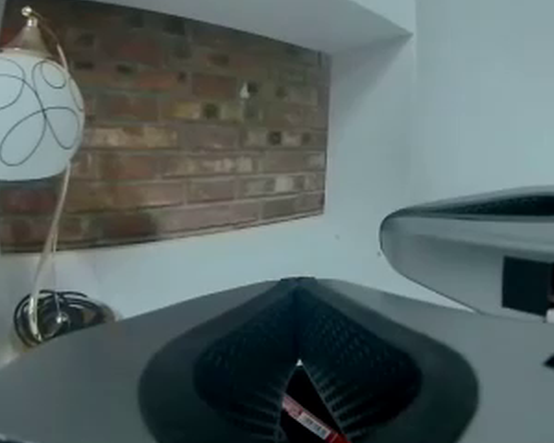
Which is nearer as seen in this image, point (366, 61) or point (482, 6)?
point (482, 6)

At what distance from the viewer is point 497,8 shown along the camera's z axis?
0.340 meters

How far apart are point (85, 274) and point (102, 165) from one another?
20.2 cm

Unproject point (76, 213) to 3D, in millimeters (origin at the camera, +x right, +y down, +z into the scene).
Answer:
(-383, 3, 486)

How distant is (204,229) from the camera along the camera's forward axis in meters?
0.645

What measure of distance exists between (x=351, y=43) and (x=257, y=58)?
22.8cm

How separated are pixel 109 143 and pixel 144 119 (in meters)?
0.083

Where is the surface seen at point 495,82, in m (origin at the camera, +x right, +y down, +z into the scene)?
(0.401, -0.229, 0.378)

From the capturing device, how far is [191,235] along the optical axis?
0.632m

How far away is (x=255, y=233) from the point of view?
0.629 metres

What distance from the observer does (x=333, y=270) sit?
63.2 centimetres

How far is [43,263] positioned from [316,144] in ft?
2.189

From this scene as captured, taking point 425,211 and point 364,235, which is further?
point 364,235

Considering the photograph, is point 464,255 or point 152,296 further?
point 152,296

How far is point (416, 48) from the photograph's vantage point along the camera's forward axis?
1.504ft

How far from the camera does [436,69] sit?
1.461 feet

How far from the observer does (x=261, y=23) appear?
439mm

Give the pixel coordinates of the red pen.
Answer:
(313, 423)
